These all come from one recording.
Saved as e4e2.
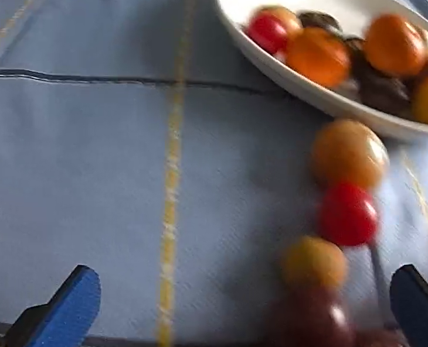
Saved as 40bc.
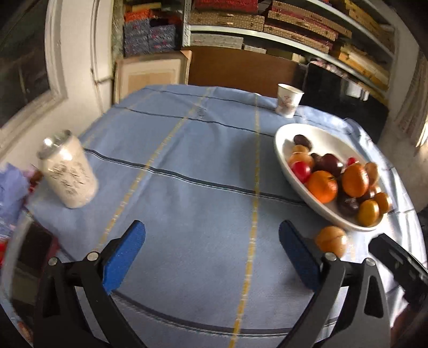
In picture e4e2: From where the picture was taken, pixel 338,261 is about 5.8 inches away.
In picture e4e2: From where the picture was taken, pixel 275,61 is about 8.0 inches away.
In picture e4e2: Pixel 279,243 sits 6.8 inches from the camera.
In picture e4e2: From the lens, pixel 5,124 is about 7.6 inches away.
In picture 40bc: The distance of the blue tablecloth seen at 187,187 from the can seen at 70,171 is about 5.9 inches.
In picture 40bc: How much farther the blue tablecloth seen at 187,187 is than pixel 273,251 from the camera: 2.1 inches.
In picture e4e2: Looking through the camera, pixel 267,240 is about 6.8 inches away.
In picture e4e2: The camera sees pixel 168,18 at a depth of 11.3 inches.
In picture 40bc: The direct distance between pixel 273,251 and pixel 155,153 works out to 8.5 inches.
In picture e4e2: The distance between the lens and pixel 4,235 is 6.0 inches.
